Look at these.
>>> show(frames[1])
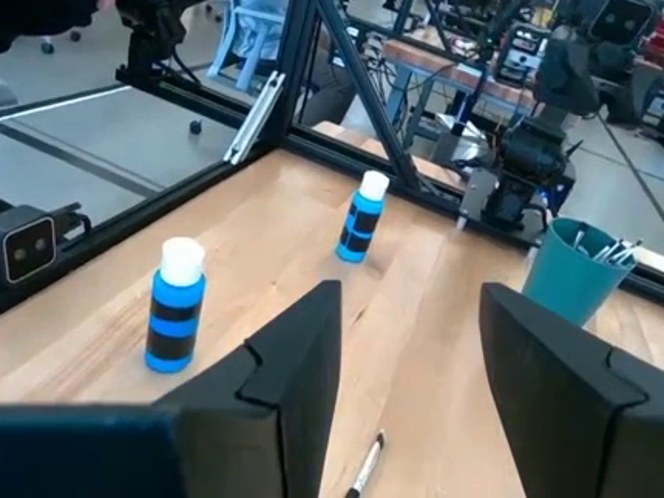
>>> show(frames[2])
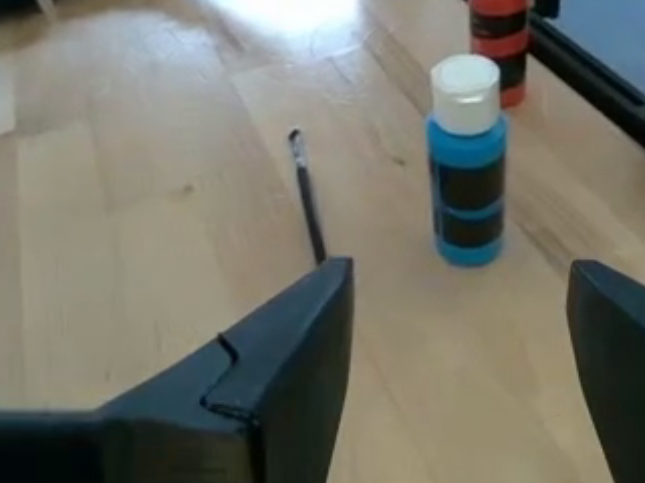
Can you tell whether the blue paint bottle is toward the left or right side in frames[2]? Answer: right
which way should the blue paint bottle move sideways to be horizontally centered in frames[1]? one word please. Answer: right
